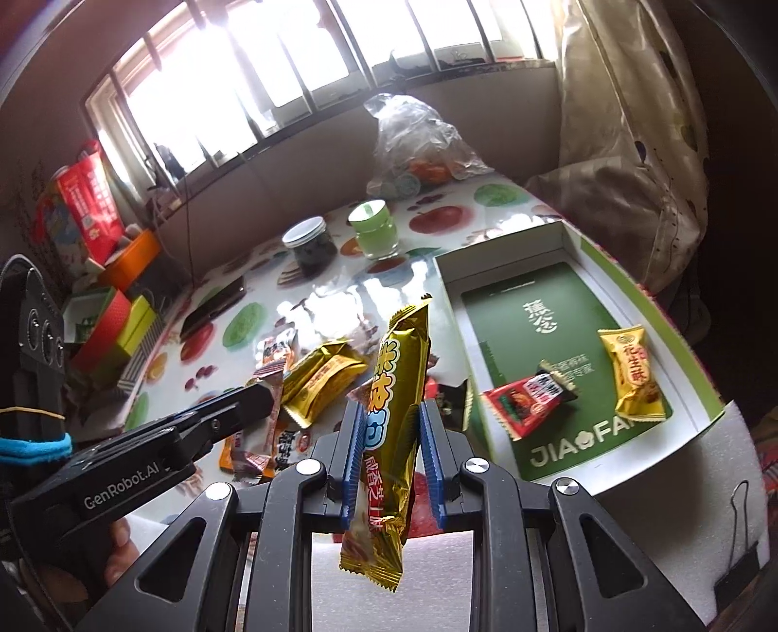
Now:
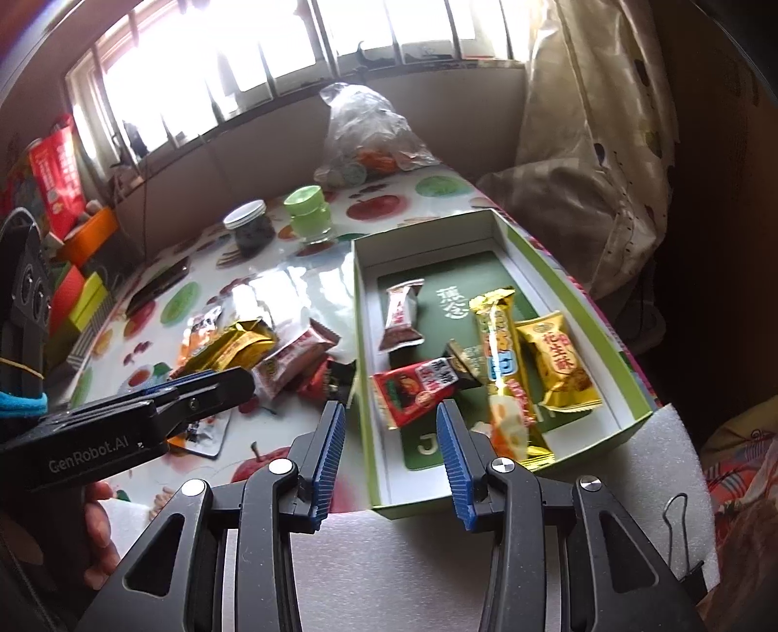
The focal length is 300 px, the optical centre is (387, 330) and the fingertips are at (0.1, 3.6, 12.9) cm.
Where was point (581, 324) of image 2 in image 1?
[660, 334]
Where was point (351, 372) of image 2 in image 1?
[463, 394]
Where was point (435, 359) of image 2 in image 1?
[539, 375]
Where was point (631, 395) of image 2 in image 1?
[708, 400]
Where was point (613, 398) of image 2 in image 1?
[692, 404]
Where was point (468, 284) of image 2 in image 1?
[551, 297]
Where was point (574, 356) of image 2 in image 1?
[648, 369]
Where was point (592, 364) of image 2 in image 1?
[670, 372]
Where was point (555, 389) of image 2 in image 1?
[627, 398]
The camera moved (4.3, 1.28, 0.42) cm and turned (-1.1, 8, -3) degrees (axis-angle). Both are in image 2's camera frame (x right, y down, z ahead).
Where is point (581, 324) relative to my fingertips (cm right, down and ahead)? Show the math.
Match in image 1: (660, 334)
Lens distortion: too large to triangulate
Estimated depth ≈ 16.6 cm
Right of the camera ≈ 12.6 cm
Down from the camera ≈ -0.4 cm
Offset = (right, down, depth) − fingertips = (12.6, -0.4, 16.6) − (0.1, 3.6, 12.9) = (12.5, -4.0, 3.7) cm
Between the fingers? no
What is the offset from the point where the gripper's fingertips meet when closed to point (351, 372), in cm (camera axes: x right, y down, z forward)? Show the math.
Match in image 1: (463, 394)
Lens distortion: small
With the camera's turn undone = (463, 394) rotated by (1.1, -8, 3) degrees = (416, 389)
Disparity in x = 416 − 351 = 65 px
Pixels from centre = 416 − 387 = 29 px
Depth = (focal length × move right − pixels from centre × move ahead) / disparity = (300 × 4.3 − 29 × 0.42) / 65 = (1290 − 12.18) / 65 = 1277.82 / 65 = 19.7 cm
Right of the camera = (x − centre x) × depth / focal length = (351 − 387) × 19.7 / 300 = -2.4 cm
Down from the camera = (y − centre y) × depth / focal length = (372 − 330) × 19.7 / 300 = 2.8 cm
Offset = (right, down, depth) − fingertips = (-2.4, 2.8, 19.7) − (0.1, 3.6, 12.9) = (-2.5, -0.8, 6.8) cm
Between the fingers? no
